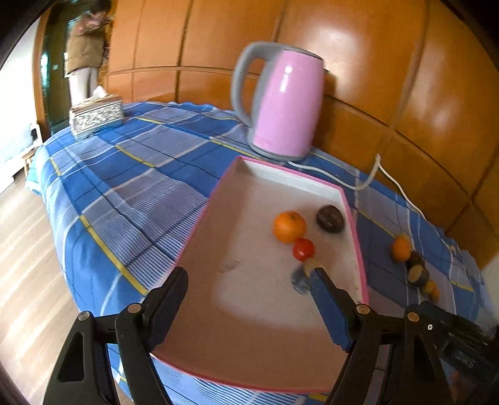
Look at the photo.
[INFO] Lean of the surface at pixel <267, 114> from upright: 2 deg
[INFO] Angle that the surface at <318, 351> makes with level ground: 0 deg
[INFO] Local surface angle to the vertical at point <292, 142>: 7 deg
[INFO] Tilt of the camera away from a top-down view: 51 deg
